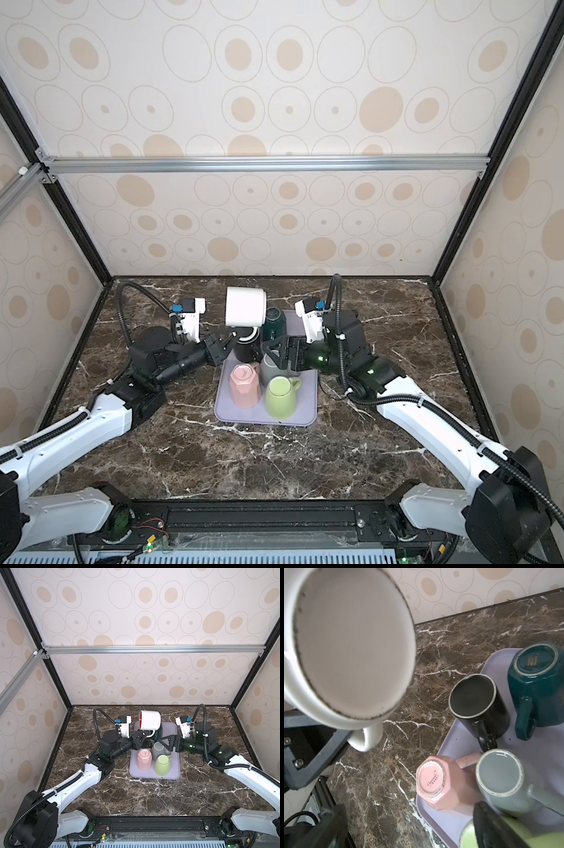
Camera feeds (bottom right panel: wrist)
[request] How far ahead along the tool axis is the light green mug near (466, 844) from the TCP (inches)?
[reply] Around 1.7 inches.
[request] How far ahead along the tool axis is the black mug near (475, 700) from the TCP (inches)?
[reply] Around 7.3 inches.
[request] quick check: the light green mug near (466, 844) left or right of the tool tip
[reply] Right.
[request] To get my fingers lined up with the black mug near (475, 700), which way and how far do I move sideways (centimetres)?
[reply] 10.4 centimetres right.
